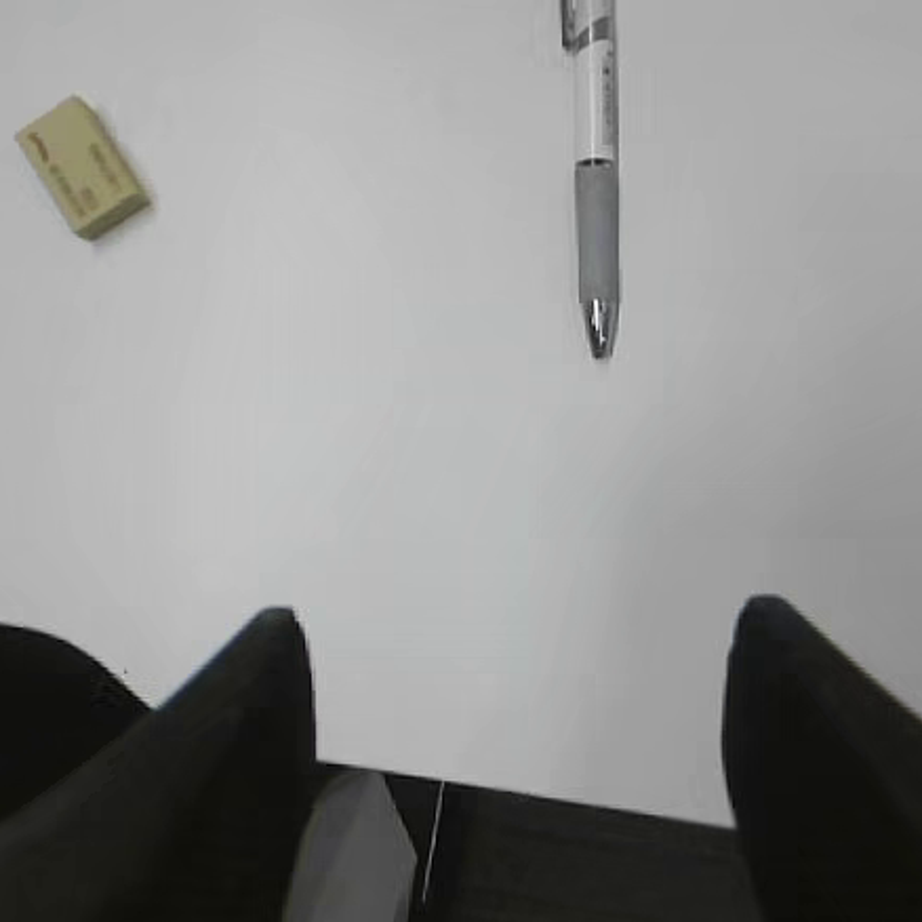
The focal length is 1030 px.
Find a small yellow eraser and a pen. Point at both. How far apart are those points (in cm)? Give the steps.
Small yellow eraser: pixel (68, 146), depth: about 28.7 cm
Pen: pixel (596, 93), depth: about 29.4 cm
Offset in the image plane: about 14.7 cm
Depth offset = 29.4 - 28.7 = 0.7 cm
Straight-line distance = sqrt(offset in the image plane^2 + depth offset^2) = sqrt(14.7^2 + 0.7^2) = 14.7 cm
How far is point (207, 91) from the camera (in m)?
0.30
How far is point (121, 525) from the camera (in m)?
0.30
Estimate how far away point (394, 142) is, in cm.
29.9
